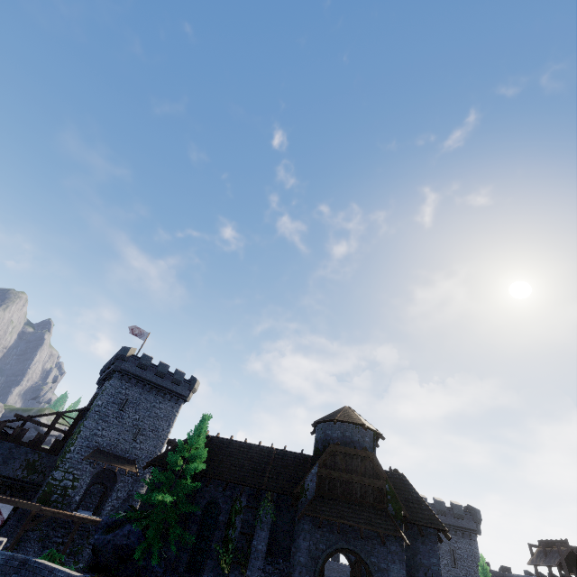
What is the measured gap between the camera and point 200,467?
20.0 meters

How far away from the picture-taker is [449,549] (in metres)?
42.1

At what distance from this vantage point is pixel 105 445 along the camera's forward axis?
3325cm

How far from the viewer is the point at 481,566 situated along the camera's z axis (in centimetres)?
3509

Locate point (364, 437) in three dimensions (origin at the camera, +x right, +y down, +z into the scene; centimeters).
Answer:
(634, 1242, 2402)

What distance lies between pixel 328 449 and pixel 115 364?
30.2m

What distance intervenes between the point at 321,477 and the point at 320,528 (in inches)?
105

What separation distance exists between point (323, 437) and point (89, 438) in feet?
88.5

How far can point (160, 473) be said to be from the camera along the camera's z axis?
1938 cm

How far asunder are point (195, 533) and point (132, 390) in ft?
73.2

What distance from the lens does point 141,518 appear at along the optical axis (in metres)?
18.6

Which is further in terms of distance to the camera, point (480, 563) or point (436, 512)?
point (436, 512)

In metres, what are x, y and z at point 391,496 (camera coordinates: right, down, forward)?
(6.56, 13.20, 18.33)

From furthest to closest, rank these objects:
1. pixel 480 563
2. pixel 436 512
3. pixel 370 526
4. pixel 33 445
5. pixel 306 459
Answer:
1. pixel 436 512
2. pixel 480 563
3. pixel 33 445
4. pixel 306 459
5. pixel 370 526

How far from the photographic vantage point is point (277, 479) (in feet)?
72.1

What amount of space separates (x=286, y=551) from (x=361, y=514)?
6.16 m

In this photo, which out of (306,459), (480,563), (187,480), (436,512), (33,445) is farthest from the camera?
(436,512)

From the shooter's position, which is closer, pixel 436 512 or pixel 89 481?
pixel 89 481

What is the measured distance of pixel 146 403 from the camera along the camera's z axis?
1485 inches

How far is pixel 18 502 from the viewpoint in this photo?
1002 inches

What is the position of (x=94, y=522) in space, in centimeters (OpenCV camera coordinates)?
(-1893, 2279, 2811)

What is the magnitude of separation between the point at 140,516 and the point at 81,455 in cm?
1932

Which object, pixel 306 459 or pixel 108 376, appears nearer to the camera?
pixel 306 459
